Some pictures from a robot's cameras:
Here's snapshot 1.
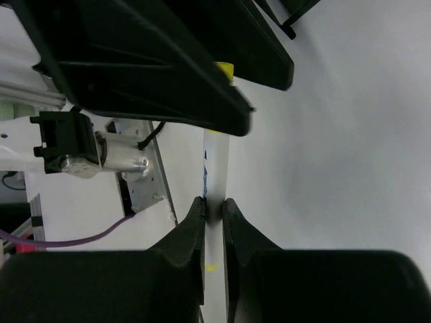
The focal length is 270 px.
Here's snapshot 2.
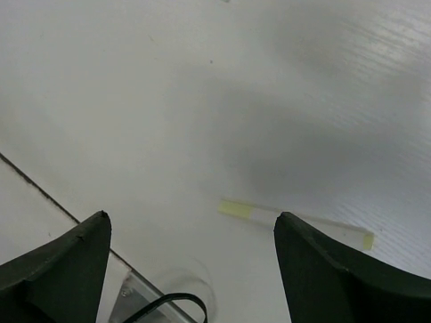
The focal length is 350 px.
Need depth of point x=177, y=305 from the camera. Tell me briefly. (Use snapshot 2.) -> Estimated at 36 cm.
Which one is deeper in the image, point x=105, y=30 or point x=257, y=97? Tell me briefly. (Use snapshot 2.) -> point x=105, y=30
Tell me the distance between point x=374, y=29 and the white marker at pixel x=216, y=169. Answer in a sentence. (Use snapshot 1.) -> I get 25 cm.
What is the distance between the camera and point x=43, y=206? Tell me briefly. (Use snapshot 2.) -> Estimated at 43 cm.
